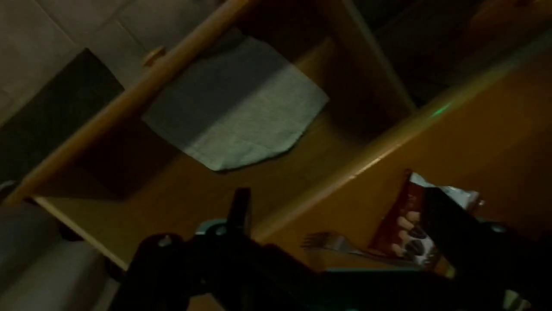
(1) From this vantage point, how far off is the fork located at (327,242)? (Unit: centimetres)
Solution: Maybe 35.7 centimetres.
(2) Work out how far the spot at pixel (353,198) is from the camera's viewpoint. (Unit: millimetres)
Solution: I'd say 343 millimetres.
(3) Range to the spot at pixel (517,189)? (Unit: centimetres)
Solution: Approximately 36.3 centimetres.
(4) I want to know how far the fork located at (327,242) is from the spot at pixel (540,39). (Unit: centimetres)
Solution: Around 29.5 centimetres, point to point.
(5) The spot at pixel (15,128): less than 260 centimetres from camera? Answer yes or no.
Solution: Yes
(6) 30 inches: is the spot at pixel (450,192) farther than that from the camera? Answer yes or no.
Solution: No
